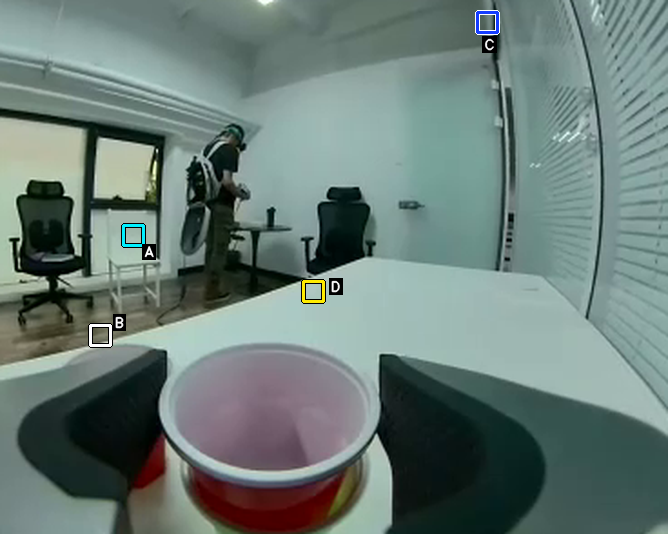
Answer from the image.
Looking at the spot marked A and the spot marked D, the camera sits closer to the spot marked D.
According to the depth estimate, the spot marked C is 175 cm from the camera.
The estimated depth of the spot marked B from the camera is 153 cm.
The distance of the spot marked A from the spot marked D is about 267 cm.
